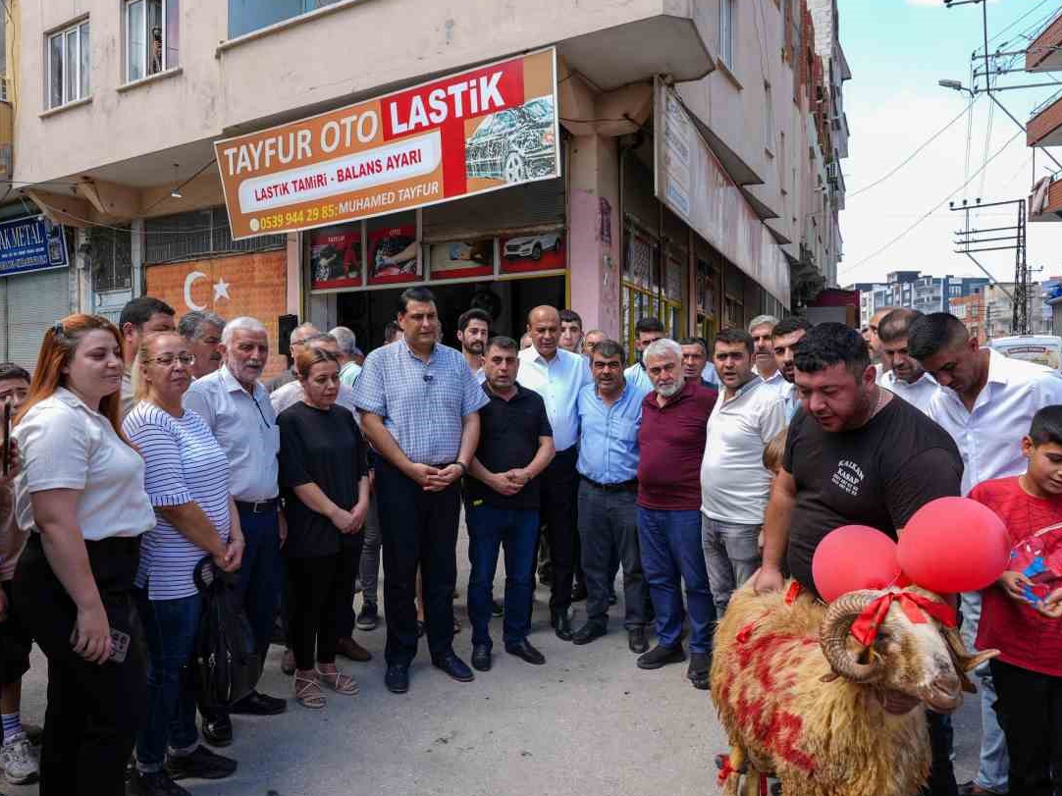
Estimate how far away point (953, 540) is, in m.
2.273
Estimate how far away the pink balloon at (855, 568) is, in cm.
253.5
